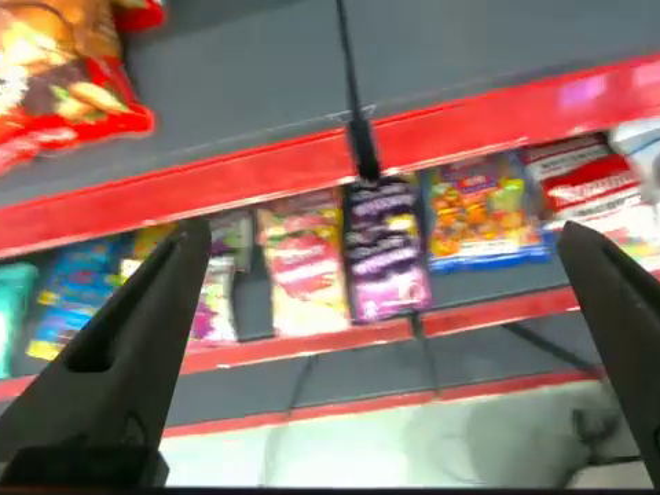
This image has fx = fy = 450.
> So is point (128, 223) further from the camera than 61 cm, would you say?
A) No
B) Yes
A
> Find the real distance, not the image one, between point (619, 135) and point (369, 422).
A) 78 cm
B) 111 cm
A
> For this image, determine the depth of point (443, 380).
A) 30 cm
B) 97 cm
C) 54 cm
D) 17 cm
B
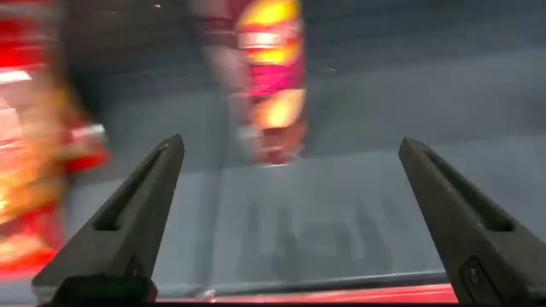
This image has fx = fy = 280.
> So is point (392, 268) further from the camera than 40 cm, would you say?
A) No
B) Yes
A
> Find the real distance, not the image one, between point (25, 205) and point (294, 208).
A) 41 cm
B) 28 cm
B
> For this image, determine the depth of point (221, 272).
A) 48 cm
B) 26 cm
B
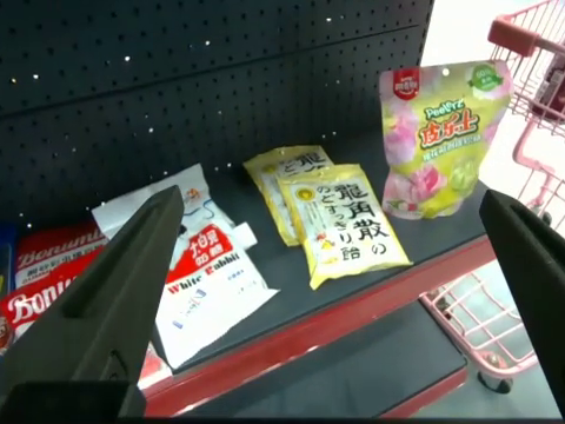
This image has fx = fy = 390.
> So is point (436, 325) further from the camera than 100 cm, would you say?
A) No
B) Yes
A
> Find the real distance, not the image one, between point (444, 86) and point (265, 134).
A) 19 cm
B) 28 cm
B
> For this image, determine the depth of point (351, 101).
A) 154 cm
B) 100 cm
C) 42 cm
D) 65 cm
D
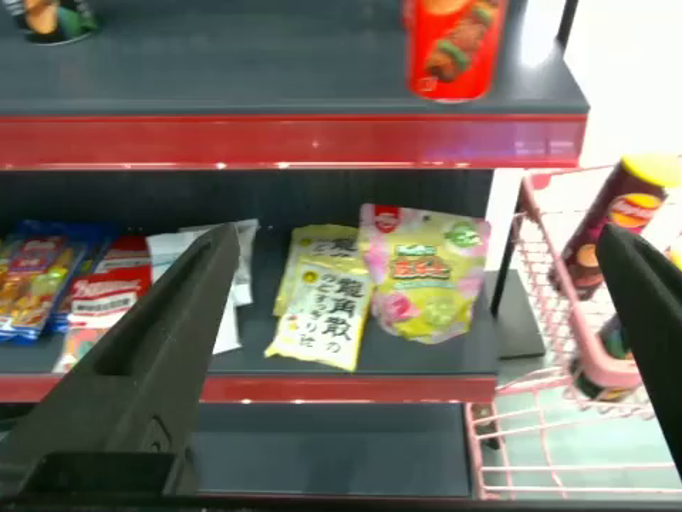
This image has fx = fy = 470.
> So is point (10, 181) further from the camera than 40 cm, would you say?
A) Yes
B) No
A
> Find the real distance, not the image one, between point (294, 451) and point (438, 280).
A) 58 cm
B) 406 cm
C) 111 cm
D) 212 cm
A
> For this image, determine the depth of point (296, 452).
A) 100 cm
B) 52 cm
A
